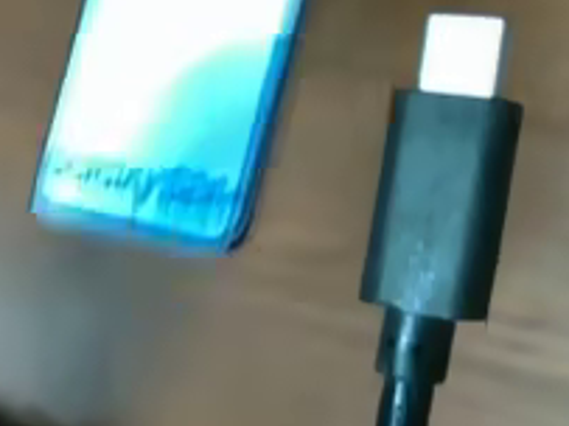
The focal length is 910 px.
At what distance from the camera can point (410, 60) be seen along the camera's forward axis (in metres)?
0.452

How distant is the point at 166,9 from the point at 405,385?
0.617ft

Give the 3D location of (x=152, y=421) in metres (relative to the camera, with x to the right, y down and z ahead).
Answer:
(-0.079, 0.129, 0.566)

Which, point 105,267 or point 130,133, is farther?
point 105,267

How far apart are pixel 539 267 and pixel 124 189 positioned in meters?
0.221

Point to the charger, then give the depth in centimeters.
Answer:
(449,197), 8.6 centimeters

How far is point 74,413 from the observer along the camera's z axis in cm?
61.5

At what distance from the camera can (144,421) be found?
1.876ft

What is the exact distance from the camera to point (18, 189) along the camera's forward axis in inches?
25.63

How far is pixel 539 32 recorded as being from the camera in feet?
1.342

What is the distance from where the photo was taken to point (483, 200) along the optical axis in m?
0.085

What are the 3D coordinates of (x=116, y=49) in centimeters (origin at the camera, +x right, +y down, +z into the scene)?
(-4.6, -4.6, 26.6)

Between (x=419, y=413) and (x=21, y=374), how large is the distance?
60.2 cm

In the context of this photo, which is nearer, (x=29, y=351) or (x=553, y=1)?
(x=553, y=1)

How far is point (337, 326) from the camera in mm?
479

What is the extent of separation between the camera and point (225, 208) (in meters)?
0.235
